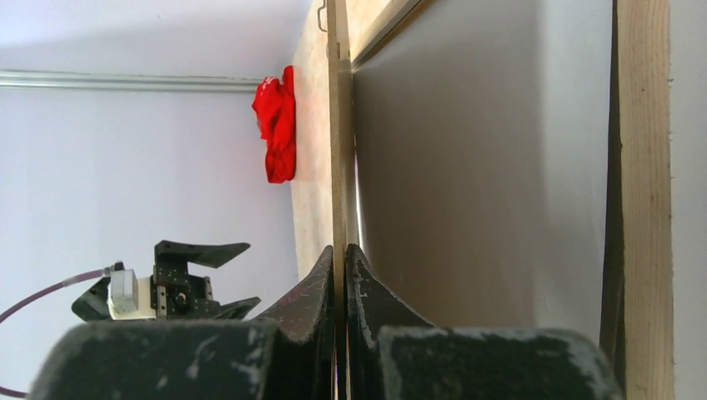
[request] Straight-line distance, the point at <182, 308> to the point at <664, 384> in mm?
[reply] My estimate is 513 millimeters.
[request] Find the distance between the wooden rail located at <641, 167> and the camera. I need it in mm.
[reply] Its depth is about 134 millimeters.
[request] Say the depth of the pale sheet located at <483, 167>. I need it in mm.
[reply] The camera is 220 millimeters from the pale sheet located at <483, 167>.
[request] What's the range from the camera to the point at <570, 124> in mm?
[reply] 161 millimeters from the camera.
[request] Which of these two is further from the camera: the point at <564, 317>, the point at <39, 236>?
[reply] The point at <39, 236> is further away.
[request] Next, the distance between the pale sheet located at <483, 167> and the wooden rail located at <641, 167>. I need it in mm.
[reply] It comes to 91 millimeters.
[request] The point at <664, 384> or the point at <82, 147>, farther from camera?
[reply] The point at <82, 147>, by depth.
